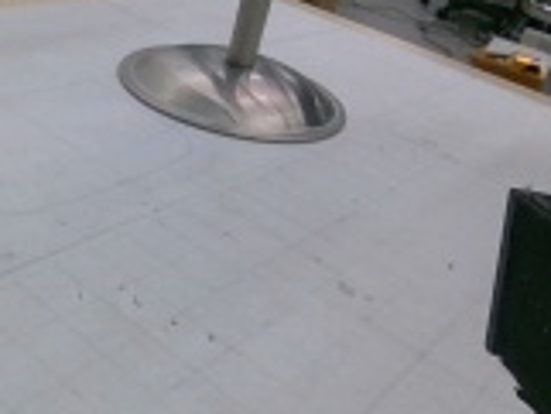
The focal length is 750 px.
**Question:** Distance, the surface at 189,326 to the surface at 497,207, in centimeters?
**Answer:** 22.6 centimeters.

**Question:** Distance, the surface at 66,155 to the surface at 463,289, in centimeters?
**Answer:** 19.2 centimeters.

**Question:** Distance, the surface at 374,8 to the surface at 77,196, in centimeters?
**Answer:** 326.1 centimeters.

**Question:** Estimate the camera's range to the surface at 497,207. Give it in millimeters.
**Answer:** 430 millimeters.

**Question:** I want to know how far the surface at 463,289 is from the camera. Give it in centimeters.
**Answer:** 34.2 centimeters.

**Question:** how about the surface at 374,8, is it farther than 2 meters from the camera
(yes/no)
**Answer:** Yes.

